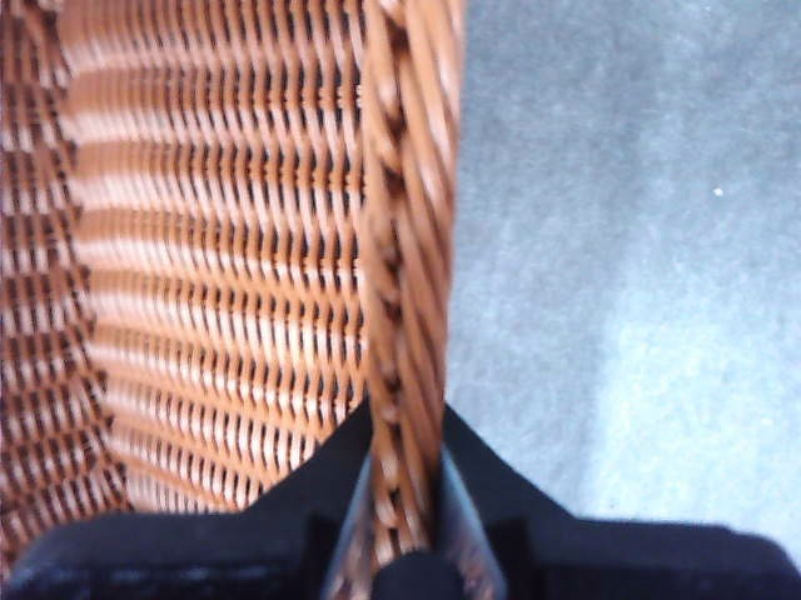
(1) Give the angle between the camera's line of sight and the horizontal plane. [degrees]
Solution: 65
